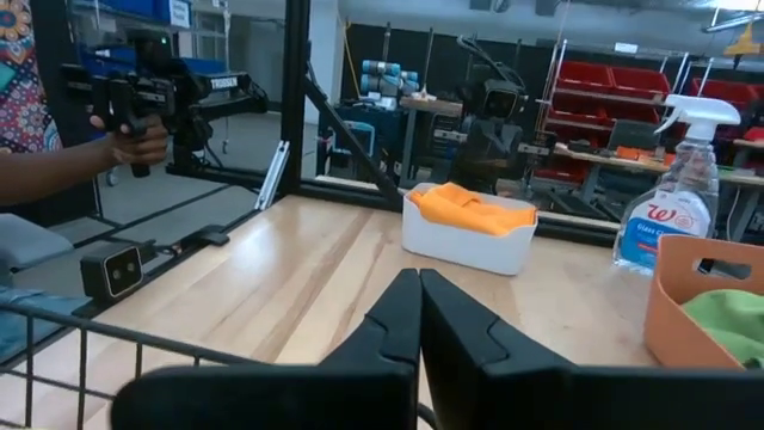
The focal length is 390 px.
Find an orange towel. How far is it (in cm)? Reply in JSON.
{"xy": [451, 207], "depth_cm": 55.8}
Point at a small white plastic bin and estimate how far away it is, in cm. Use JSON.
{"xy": [490, 252], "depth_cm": 55.1}
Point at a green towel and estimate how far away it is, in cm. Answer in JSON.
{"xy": [725, 311], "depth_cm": 36.5}
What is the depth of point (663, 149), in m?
2.76
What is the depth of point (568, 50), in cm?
370.6
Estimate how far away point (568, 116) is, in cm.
358.1
